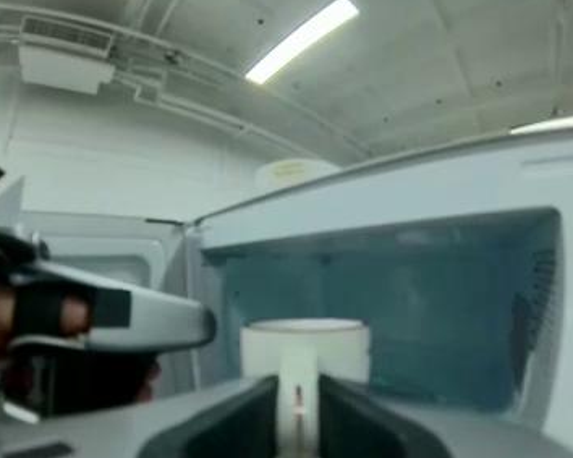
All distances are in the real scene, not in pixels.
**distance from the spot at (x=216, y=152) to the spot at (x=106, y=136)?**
1.50m.

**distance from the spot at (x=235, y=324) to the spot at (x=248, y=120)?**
3.85m.

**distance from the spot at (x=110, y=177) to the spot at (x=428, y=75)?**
4.70m.

